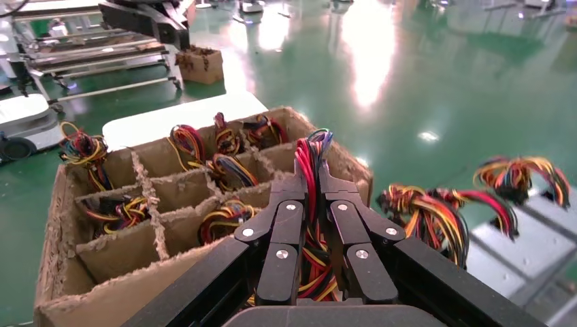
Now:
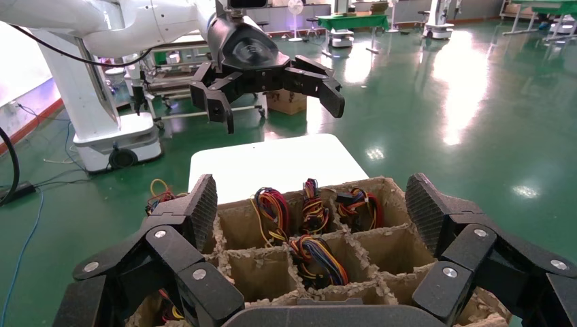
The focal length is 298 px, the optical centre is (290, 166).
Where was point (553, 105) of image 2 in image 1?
[440, 57]
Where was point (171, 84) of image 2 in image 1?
[63, 59]
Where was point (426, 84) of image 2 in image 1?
[337, 45]
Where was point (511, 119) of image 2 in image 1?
[409, 72]
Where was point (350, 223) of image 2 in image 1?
[259, 146]
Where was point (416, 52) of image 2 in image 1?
[325, 14]
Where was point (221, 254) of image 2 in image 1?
[144, 181]
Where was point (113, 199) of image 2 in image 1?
[14, 195]
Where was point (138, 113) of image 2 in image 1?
[25, 95]
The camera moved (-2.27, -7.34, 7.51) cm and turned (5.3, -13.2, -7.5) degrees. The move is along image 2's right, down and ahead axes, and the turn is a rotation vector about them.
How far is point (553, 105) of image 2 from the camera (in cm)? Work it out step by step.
In image 1: (440, 57)
Lens distortion: small
Without the rotation = (440, 57) rotated by (-5.3, 13.2, 7.5) degrees = (547, 100)
Parallax in x = 547 - 553 = -6 px, too small to triangulate
Depth: about 332.0 cm
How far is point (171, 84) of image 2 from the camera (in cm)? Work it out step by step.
In image 1: (63, 59)
Lens distortion: small
Without the rotation = (63, 59) rotated by (-5.3, 13.2, 7.5) degrees = (172, 80)
Parallax in y = 80 - 84 = -4 px, too small to triangulate
Depth: about 330.9 cm
